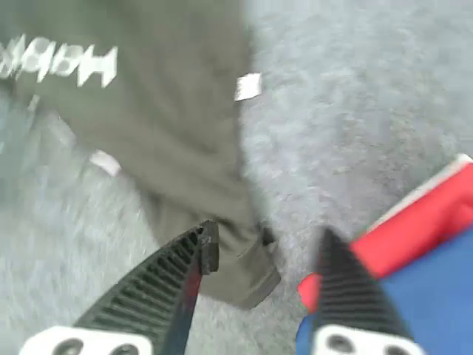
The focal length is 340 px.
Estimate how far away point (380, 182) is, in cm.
26.3
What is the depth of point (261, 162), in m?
0.254
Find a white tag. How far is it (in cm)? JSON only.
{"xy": [247, 86], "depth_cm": 24.2}
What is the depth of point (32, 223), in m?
0.253
